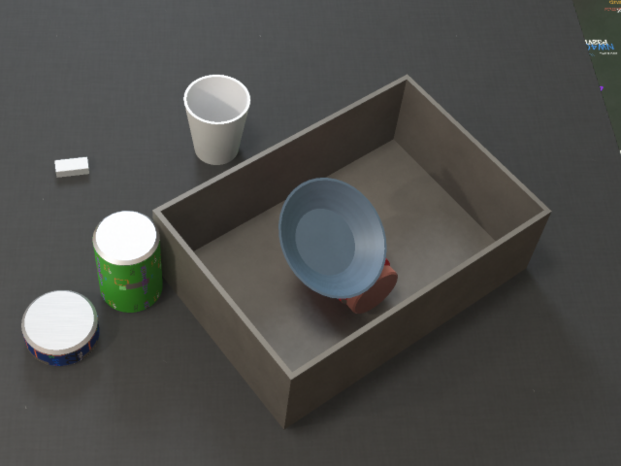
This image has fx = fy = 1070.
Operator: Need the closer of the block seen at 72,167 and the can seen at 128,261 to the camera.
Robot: can
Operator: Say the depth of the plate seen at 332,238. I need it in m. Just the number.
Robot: 1.22
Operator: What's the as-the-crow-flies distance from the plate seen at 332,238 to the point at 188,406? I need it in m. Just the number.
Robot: 0.25
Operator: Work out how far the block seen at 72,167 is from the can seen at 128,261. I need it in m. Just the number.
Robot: 0.24
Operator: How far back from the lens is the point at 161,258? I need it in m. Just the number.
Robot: 1.26
